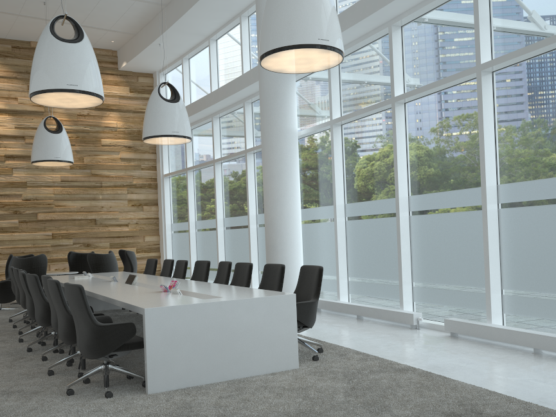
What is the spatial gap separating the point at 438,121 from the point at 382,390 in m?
4.18

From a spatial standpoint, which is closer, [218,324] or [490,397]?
[490,397]

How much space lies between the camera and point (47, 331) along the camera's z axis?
7.72 meters

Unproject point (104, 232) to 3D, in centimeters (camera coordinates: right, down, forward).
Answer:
(-478, 68, 1561)

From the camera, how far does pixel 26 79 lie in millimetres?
15002

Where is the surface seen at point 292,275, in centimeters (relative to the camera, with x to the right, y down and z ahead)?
(24, 116, 980)

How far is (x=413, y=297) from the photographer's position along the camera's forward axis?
804cm

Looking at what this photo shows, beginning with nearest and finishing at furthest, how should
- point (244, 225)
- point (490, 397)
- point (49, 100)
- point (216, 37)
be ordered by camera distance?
point (490, 397) → point (49, 100) → point (244, 225) → point (216, 37)

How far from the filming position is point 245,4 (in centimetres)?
1206

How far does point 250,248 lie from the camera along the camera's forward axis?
480 inches

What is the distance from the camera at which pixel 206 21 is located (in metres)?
12.9

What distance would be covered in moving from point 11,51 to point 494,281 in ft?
44.2

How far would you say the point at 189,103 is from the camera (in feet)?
49.6

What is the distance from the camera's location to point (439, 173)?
7564mm

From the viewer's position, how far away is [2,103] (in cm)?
1465

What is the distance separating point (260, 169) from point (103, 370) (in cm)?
758

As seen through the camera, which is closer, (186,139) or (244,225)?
(186,139)

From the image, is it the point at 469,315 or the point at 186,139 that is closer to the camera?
the point at 469,315

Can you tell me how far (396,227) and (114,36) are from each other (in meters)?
10.2

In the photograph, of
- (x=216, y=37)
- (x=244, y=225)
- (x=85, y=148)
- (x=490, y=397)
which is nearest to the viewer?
(x=490, y=397)

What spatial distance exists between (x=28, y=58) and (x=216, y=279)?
1005 centimetres

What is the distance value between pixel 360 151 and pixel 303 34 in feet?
12.6

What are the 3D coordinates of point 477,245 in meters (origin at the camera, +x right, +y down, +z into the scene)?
(2.43, 0.46, 6.98)
